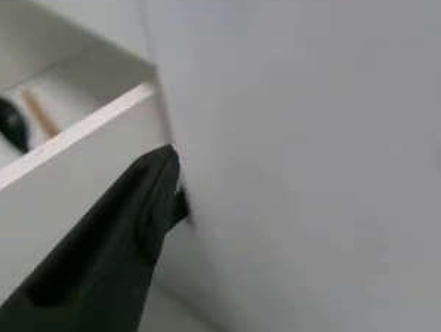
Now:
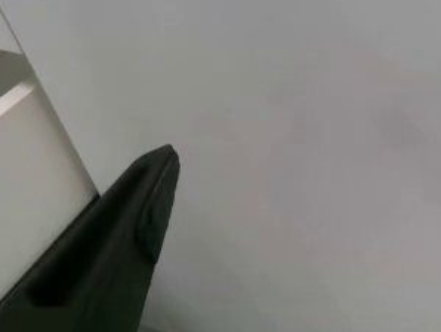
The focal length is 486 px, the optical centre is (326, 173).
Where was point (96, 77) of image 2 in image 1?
[214, 100]
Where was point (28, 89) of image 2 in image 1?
[150, 91]
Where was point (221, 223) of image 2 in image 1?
[290, 246]
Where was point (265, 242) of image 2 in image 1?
[326, 275]
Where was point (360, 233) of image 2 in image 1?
[418, 298]
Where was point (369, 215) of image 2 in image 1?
[431, 286]
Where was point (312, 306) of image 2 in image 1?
out of view
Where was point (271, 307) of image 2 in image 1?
[315, 328]
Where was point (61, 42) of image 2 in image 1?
[191, 64]
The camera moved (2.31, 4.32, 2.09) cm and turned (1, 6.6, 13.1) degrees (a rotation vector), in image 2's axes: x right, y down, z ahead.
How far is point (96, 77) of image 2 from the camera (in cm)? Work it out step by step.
In image 1: (214, 100)
Lens distortion: small
With the camera's turn undone = (214, 100) rotated by (-1, -6.6, -13.1) degrees = (141, 141)
Disparity in y = 141 - 77 = 64 px
Pixels from centre = 141 - 173 = -32 px
Depth = (focal length * move down - pixels from centre * move ahead) / disparity = (486 * 4.32 - (-32) * 2.09) / 64 = (2099.52 - (-66.88)) / 64 = 2166.4 / 64 = 33.9 cm
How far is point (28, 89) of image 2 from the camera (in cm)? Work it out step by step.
In image 1: (150, 91)
Lens distortion: small
With the camera's turn undone = (150, 91) rotated by (-1, -6.6, -13.1) degrees = (70, 146)
Disparity in y = 146 - 89 = 57 px
Pixels from centre = 146 - 173 = -27 px
Depth = (focal length * move down - pixels from centre * move ahead) / disparity = (486 * 4.32 - (-27) * 2.09) / 57 = (2099.52 - (-56.43)) / 57 = 2155.95 / 57 = 37.8 cm
